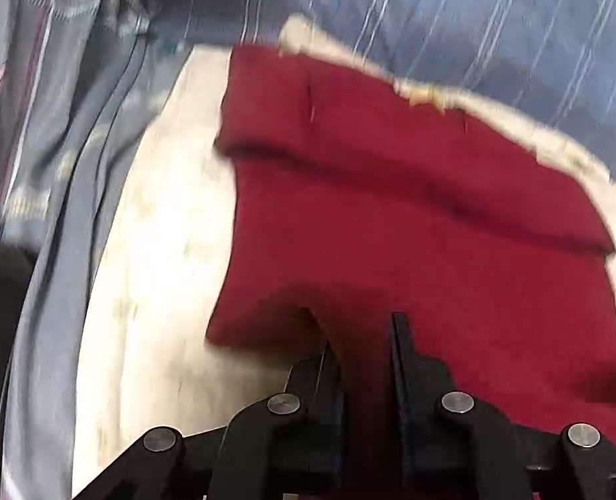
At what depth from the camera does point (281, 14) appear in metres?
0.428

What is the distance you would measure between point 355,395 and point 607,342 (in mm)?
308

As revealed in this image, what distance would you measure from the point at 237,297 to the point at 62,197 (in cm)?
14.8

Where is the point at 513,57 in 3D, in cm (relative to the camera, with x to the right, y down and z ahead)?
(27.5, -26.3, 45.9)

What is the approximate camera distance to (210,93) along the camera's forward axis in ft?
1.184

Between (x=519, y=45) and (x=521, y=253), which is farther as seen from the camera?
(x=519, y=45)

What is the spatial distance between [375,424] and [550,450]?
39 millimetres

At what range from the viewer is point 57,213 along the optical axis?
0.238 meters

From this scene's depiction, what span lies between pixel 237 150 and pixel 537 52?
45.0 cm

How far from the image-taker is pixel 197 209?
0.268 metres

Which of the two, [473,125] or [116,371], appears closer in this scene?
[116,371]

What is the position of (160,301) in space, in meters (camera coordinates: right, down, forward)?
(-0.086, 0.031, 0.225)

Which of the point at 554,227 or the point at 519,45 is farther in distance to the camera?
the point at 519,45

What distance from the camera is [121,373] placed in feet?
0.640

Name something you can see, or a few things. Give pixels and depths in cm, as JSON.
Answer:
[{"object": "red garment", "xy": [429, 231], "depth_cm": 29.7}]

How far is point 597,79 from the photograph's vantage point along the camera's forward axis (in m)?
0.466

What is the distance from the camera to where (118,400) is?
187 millimetres

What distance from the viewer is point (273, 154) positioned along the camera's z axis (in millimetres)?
292
